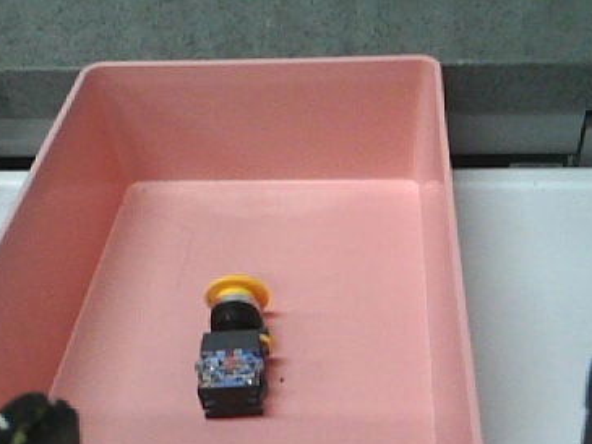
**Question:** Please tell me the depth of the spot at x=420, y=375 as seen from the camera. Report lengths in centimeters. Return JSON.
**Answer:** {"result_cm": 45.5}

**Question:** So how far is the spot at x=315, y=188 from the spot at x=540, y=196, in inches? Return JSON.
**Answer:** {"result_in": 6.3}

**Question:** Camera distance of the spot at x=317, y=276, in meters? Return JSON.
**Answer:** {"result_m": 0.517}

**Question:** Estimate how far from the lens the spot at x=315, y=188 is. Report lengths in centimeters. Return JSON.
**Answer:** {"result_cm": 58.2}

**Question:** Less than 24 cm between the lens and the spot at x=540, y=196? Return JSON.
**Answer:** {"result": false}

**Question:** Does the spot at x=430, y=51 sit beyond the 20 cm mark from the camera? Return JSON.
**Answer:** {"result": true}

